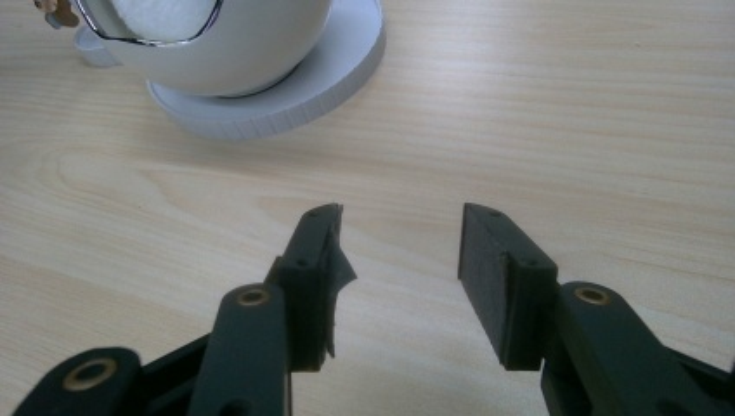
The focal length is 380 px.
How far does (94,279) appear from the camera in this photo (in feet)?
0.64

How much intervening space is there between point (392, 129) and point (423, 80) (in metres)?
0.04

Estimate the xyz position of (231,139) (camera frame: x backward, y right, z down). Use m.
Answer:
(-0.231, -0.083, -0.042)

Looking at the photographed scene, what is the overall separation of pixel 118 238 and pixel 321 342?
0.593 ft

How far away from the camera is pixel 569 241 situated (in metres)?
0.16

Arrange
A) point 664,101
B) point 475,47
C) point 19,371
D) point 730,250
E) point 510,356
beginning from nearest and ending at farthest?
point 510,356 → point 730,250 → point 19,371 → point 664,101 → point 475,47

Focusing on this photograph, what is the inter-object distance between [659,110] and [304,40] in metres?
0.19

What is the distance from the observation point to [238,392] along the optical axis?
4.9cm

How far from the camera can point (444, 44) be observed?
0.25m

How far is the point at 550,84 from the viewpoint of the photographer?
0.22m

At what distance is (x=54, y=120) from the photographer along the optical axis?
0.27m

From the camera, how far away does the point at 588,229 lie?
0.546ft

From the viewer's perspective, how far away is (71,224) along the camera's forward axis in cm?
21.7

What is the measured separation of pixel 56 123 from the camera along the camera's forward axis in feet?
0.89

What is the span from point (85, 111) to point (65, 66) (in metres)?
0.07

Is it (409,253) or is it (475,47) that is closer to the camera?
(409,253)

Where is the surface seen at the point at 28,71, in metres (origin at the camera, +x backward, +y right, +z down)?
(-0.314, -0.283, -0.114)

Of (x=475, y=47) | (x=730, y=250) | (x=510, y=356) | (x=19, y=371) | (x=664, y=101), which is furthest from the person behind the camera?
(x=475, y=47)

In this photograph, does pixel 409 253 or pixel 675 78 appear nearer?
pixel 409 253

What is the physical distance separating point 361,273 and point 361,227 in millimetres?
23

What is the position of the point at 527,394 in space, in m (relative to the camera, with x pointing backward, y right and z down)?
(-0.137, 0.059, 0.069)

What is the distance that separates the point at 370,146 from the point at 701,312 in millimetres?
161

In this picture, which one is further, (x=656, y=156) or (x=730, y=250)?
(x=656, y=156)
